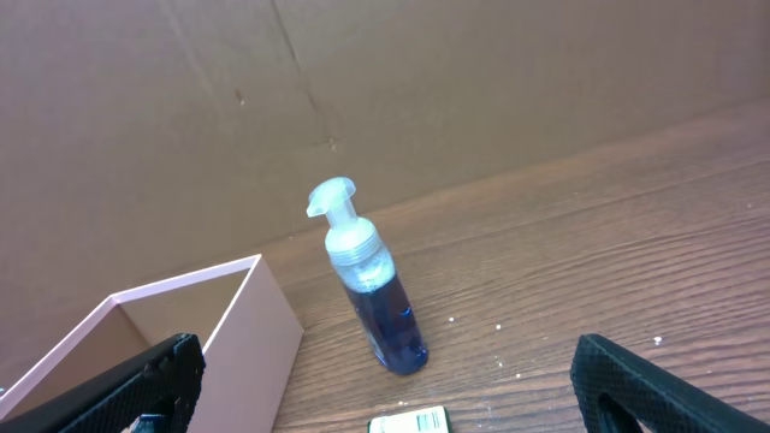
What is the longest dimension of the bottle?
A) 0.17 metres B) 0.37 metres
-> A
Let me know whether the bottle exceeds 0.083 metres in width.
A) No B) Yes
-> A
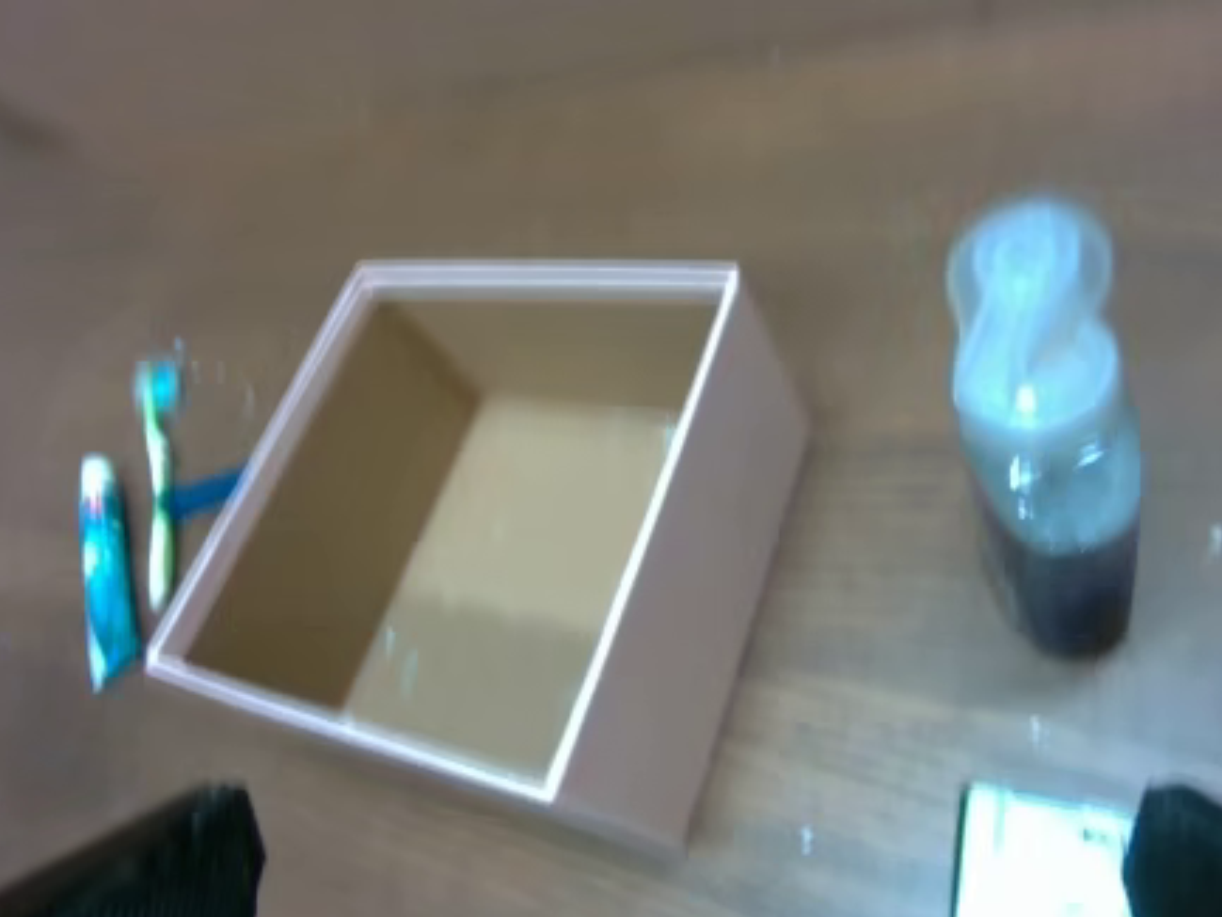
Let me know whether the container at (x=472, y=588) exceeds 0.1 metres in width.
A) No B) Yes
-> B
